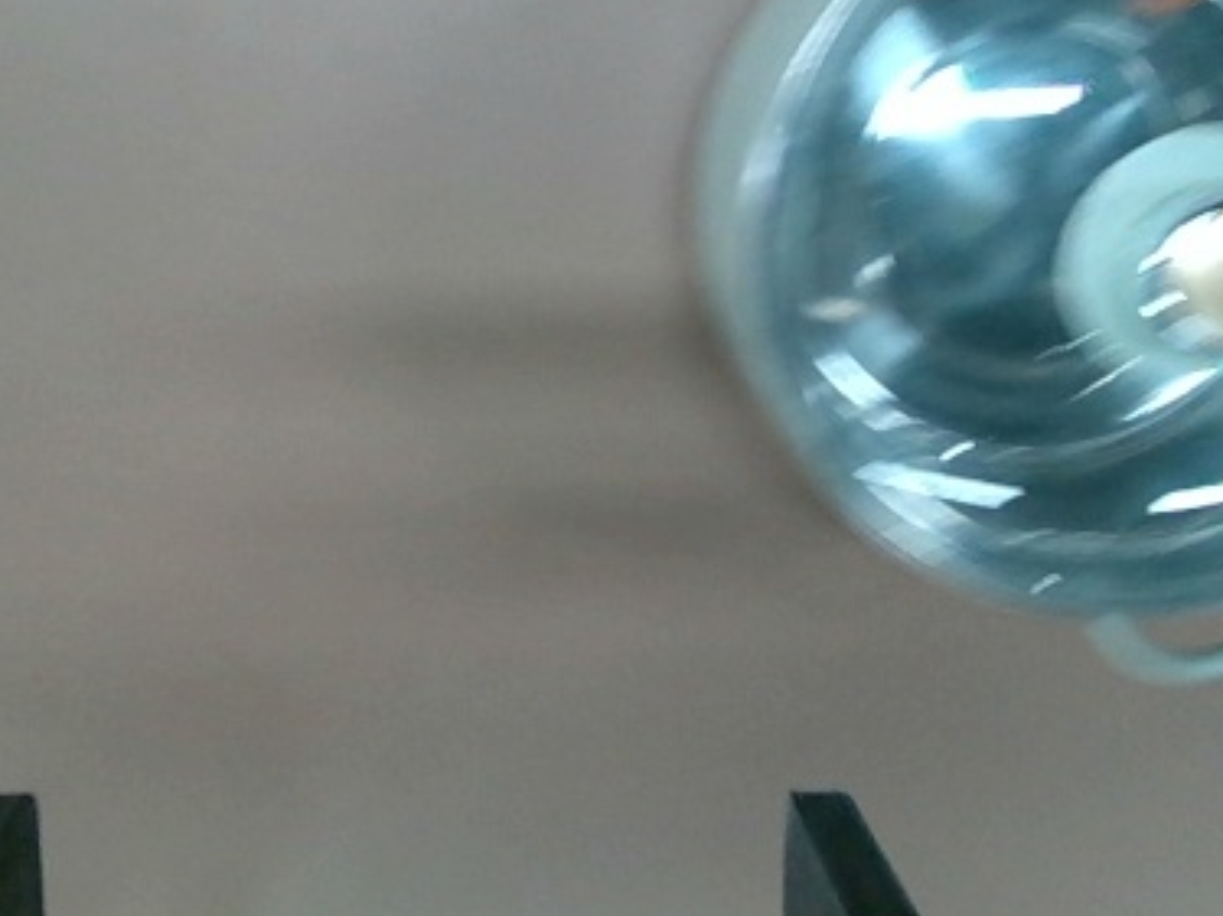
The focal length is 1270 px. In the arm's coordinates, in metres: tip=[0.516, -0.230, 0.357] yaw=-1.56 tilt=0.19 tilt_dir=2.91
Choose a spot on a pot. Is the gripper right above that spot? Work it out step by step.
Pot: pixel (1113, 174)
Going straight down, the gripper lands at: (510, 256)
Error right in the picture ≈ 0.173 m
Error up in the picture ≈ 0.053 m
Picture right, in the arm's axes = (cos(yaw), sin(yaw)) = (cos(-1.56), sin(-1.56)) = (0.011, -1.000)
Picture up, in the arm's axes = (-sin(yaw), cos(yaw)) = (1.000, 0.011)
Move = error right × picture right + error up × picture up = 0.173 × (0.011, -1.000) + 0.053 × (1.000, 0.011) = (0.055, -0.172) m
Target = tip + move = (0.516, -0.230) + (0.055, -0.172) = (0.571, -0.402) m
Distance to move = √(0.055² + (-0.172)²) = 0.181 m
Lined up (within 0.02 m)? 0.181 ≥ 0.02, so no
